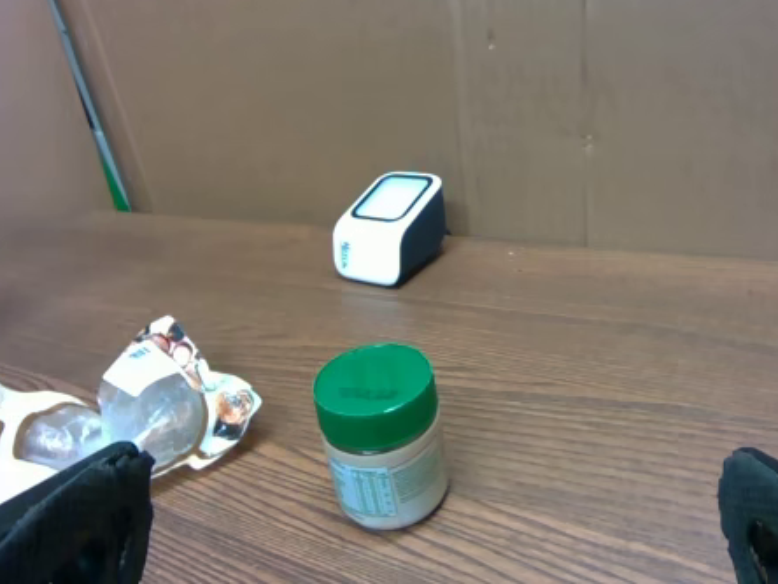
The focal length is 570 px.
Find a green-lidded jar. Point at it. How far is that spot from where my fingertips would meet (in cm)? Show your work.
Where the fingertips would meet: at (447, 475), depth ≈ 9.5 cm
Green-lidded jar: at (374, 384), depth ≈ 30.5 cm
Ahead = object depth − fingertip depth = 30.5 − 9.5 = 21.0 cm
Right of the fingertips ≈ -4.0 cm
Down from the fingertips ≈ 2.9 cm
Total distance = √(ahead² + right² + down²) = √(21.0² + (-4.0)² + 2.9²) = 21.6 cm
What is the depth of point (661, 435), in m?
0.364
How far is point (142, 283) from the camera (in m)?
0.686
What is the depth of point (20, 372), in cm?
52.2
